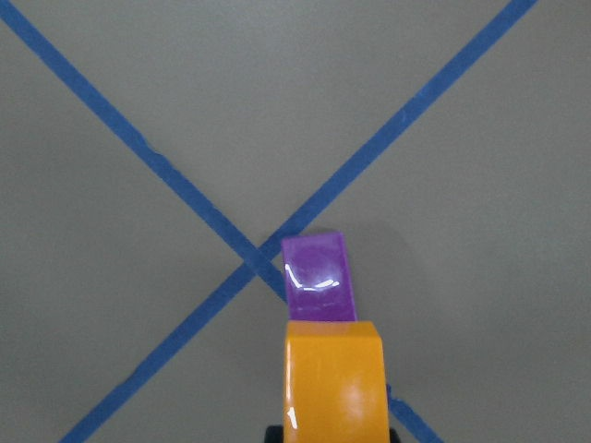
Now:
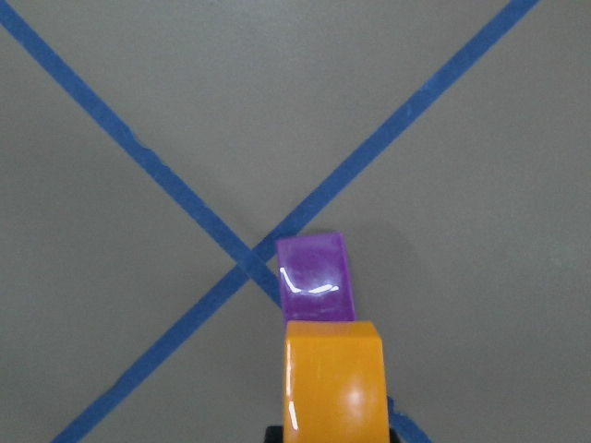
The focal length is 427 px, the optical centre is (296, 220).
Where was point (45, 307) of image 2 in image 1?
[64, 304]
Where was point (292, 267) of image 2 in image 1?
[296, 264]
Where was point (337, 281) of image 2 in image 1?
[338, 277]
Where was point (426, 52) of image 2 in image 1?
[420, 61]
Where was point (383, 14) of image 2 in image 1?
[380, 25]
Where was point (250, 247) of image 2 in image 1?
[256, 246]
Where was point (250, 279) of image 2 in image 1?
[257, 275]
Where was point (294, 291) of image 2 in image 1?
[298, 286]
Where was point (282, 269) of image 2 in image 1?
[286, 266]
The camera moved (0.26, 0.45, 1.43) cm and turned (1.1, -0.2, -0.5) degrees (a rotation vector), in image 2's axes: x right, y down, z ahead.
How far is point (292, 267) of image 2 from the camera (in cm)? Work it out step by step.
In image 1: (296, 264)
Lens distortion: small
Corrected for the turn = (296, 264) rotated by (-1.1, 0.2, 0.5) degrees = (297, 272)
Shift in x = 297 − 292 = 5 px, too small to triangulate
Depth ≈ 19.2 cm
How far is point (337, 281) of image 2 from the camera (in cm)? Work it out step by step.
In image 1: (338, 277)
Lens distortion: small
Corrected for the turn = (338, 277) rotated by (-1.1, 0.2, 0.5) degrees = (339, 286)
Shift in y = 286 − 281 = 5 px, too small to triangulate
Depth ≈ 19.0 cm
